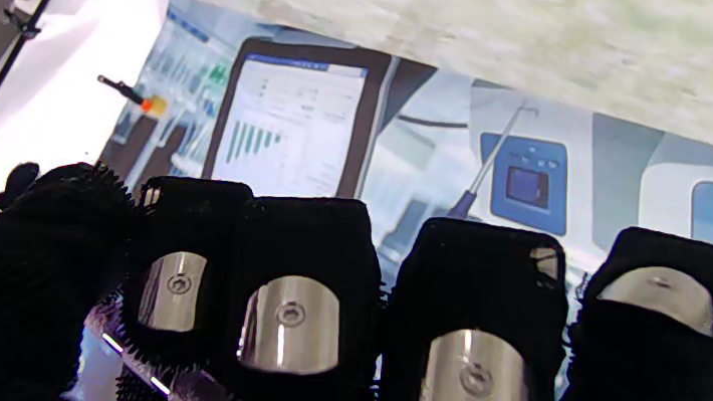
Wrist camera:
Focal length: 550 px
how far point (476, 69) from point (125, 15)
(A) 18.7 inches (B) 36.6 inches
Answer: B
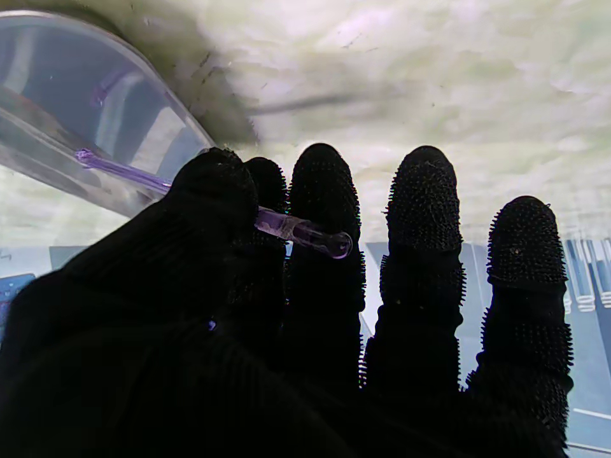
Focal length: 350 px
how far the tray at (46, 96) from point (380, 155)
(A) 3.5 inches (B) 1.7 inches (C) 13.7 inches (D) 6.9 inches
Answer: D
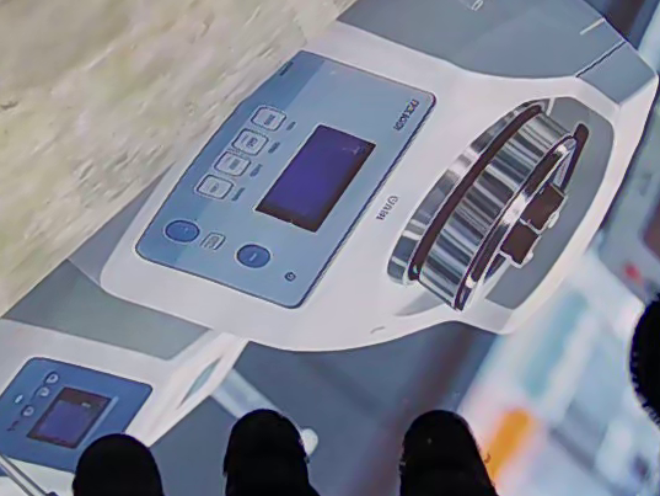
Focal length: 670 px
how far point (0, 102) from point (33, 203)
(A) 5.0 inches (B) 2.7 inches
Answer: A
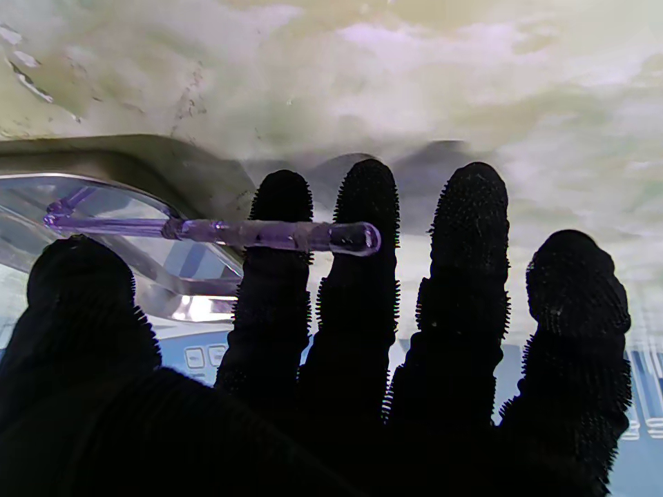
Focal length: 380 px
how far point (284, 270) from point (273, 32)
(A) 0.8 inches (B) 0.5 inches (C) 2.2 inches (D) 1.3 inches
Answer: C
